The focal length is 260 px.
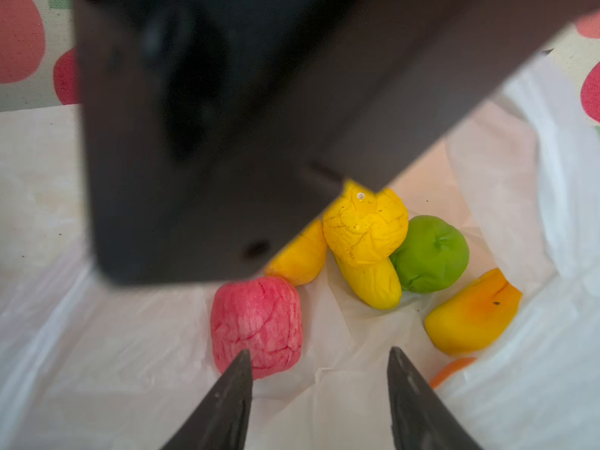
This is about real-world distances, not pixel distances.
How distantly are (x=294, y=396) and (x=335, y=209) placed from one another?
0.138 m

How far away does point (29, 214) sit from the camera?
0.247m

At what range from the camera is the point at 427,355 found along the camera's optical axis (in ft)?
0.775

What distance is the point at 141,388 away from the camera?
192 millimetres

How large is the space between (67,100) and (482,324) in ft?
1.896

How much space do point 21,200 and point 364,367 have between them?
1.118 ft

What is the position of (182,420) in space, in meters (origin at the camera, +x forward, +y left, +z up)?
(0.186, 0.079, -0.123)

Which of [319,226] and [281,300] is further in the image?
[319,226]

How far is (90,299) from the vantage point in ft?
0.712

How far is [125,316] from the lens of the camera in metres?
0.215

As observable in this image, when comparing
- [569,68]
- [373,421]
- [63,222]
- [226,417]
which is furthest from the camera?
[569,68]

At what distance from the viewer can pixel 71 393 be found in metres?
0.184

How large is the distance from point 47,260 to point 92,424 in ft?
0.423

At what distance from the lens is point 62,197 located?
0.263 metres

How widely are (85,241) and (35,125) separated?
172 mm

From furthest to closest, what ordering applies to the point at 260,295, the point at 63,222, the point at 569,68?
the point at 569,68 > the point at 63,222 > the point at 260,295

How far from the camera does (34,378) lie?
0.186 m

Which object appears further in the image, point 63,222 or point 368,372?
point 63,222

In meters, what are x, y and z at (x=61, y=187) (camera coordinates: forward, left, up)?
(0.269, 0.233, 0.036)

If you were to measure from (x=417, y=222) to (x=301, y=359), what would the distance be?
160 millimetres

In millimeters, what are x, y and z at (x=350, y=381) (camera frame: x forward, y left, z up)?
(214, -43, -120)

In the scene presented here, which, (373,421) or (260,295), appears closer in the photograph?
(260,295)

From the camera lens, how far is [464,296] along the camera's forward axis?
0.238 metres
